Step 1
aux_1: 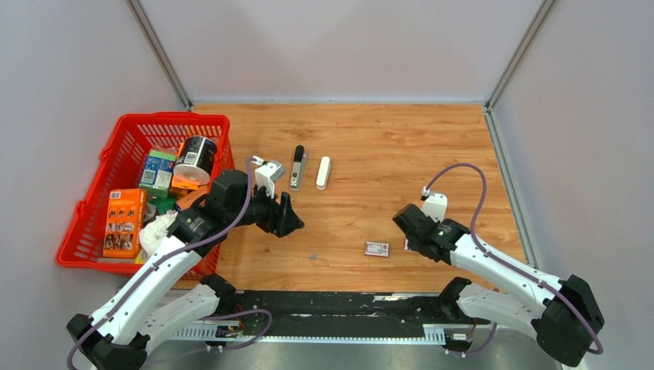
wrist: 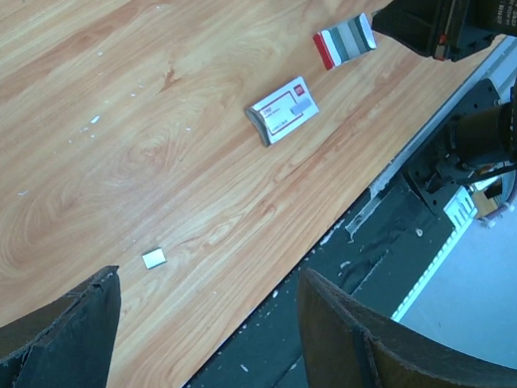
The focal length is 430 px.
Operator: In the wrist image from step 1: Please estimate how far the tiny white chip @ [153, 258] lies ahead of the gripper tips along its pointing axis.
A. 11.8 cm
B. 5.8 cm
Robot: A. 11.8 cm
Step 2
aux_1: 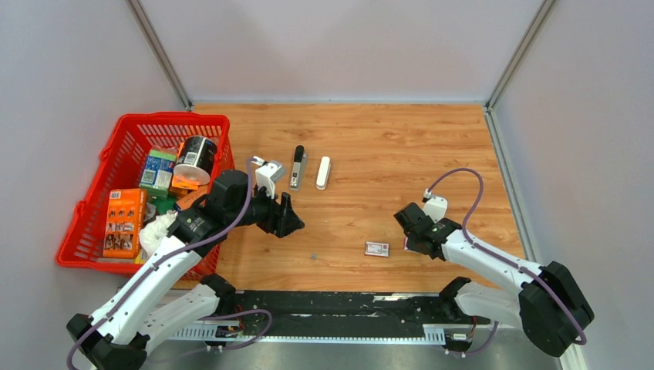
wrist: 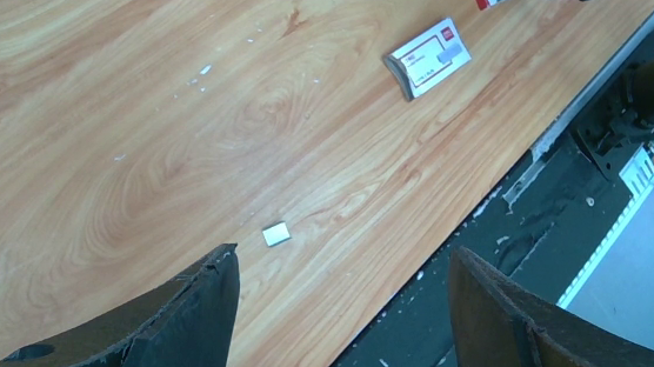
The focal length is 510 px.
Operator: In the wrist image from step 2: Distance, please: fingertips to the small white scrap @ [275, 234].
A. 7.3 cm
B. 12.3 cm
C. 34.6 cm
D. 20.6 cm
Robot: D. 20.6 cm
